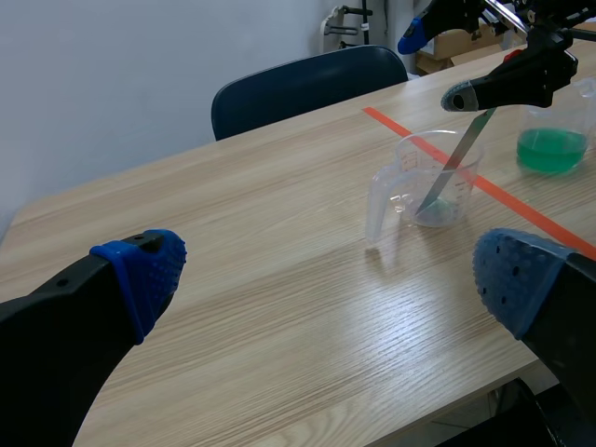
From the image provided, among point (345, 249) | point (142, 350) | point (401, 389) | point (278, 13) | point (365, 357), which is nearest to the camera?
point (401, 389)

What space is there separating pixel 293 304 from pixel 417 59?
251.7 cm

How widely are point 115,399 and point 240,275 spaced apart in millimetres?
171

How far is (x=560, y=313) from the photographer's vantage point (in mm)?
80

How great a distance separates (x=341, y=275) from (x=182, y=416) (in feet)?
0.662

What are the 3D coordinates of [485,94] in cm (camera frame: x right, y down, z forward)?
(15.5, -11.5, 30.5)

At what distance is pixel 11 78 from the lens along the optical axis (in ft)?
2.041

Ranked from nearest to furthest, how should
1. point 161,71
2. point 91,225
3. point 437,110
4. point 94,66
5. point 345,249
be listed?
point 345,249
point 91,225
point 437,110
point 94,66
point 161,71

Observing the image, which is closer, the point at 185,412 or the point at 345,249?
the point at 185,412

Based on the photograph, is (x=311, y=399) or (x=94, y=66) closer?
(x=311, y=399)

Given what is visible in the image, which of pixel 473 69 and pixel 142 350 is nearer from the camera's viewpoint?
pixel 142 350

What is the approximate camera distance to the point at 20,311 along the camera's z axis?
0.203 ft

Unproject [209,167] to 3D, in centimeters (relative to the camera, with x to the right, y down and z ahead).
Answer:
(-16.0, -11.1, 63.5)

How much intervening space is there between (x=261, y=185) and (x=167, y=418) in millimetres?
345

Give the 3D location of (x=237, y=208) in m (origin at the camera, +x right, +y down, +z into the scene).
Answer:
(-0.091, -0.033, 0.526)

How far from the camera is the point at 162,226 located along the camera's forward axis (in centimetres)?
52.2

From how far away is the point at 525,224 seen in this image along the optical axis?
404 mm

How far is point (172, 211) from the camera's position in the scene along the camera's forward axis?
548mm

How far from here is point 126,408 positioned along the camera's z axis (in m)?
0.322

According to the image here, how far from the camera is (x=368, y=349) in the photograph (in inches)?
12.84

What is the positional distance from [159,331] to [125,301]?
1.056ft

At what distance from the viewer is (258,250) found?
1.481 feet

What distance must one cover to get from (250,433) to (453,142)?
36.4 cm
